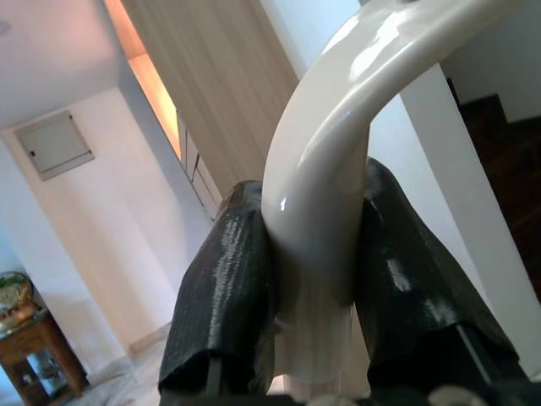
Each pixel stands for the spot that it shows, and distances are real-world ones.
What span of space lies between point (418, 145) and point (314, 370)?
0.871 metres

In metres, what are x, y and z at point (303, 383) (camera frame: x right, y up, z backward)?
(0.009, -0.052, -0.095)

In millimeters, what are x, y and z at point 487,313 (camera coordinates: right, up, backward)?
(51, -28, -81)

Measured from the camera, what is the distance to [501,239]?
0.906 meters

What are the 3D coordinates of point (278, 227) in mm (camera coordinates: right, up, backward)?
(2, -6, -69)

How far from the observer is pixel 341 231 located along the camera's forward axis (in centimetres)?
6.5

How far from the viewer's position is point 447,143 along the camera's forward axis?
86.1 centimetres

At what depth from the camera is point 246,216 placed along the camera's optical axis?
7.3 centimetres

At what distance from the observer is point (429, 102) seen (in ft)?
2.778

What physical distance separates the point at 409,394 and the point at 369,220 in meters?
0.040

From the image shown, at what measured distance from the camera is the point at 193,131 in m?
1.195

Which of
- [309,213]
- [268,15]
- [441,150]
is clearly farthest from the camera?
[268,15]

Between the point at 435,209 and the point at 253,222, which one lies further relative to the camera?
the point at 435,209

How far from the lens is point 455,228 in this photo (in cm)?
88.6

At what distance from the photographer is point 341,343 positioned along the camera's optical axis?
0.089 m

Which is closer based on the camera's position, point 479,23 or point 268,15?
point 479,23

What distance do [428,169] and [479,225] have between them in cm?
20.3

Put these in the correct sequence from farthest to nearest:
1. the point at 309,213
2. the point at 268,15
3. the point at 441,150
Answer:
the point at 268,15 > the point at 441,150 > the point at 309,213

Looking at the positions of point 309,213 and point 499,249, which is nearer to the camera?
point 309,213

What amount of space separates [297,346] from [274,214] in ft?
0.127

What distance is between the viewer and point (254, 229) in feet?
0.227

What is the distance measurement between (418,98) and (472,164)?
22.4 centimetres
